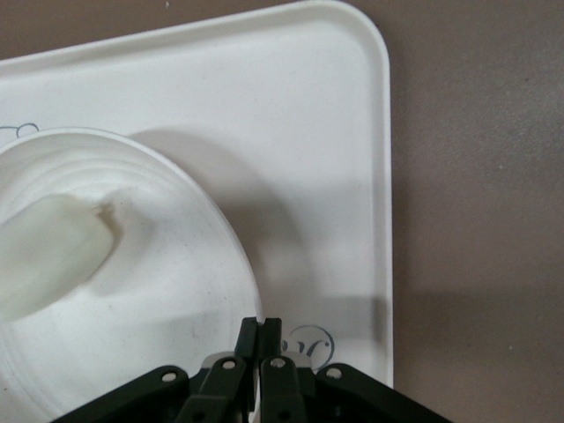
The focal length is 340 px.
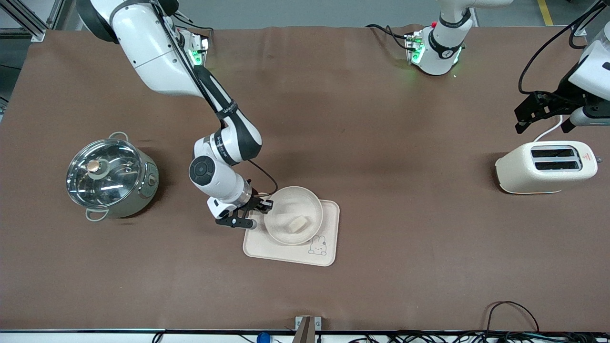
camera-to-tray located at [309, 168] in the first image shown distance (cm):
16.9
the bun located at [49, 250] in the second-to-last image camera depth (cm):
17.0
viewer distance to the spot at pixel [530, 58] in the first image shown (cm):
14.1
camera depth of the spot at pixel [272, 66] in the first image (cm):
16.8
